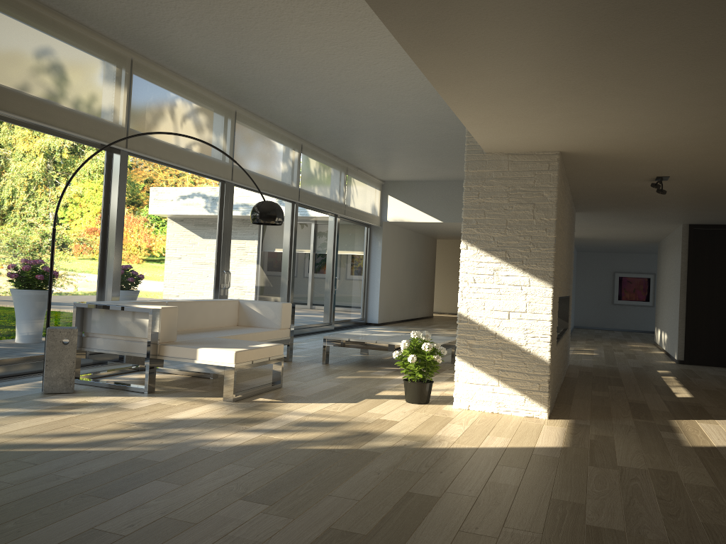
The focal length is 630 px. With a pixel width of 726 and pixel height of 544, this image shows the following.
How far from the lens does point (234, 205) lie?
26.4ft

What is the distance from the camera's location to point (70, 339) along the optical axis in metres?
4.59

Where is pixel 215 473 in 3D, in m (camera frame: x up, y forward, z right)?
(-0.98, 2.93, -0.69)

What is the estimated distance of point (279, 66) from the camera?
6353mm

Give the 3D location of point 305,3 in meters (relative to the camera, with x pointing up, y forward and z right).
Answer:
(2.01, 4.85, -0.44)

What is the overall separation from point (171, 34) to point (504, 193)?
3.29 metres

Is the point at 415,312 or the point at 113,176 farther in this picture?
the point at 415,312

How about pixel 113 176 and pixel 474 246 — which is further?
pixel 113 176

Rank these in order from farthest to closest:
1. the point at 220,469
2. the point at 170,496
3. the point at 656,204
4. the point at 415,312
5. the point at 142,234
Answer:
the point at 415,312
the point at 656,204
the point at 142,234
the point at 220,469
the point at 170,496

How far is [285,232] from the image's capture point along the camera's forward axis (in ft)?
30.8

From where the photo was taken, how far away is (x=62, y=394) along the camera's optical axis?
457cm

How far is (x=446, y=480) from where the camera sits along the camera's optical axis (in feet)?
9.86

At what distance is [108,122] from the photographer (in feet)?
19.2

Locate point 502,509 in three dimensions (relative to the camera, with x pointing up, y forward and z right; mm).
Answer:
(-1037, 2650, 587)

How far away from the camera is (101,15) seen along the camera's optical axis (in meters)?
5.28

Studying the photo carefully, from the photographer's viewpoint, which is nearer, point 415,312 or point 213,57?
point 213,57

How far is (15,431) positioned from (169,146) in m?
3.86

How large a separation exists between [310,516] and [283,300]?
23.0 feet

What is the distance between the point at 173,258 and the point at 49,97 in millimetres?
2218

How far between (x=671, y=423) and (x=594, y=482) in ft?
6.27

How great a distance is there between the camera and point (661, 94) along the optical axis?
3.18 meters

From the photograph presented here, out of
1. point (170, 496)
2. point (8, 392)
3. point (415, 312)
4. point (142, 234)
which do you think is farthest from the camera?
point (415, 312)

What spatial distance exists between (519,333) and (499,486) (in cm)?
184
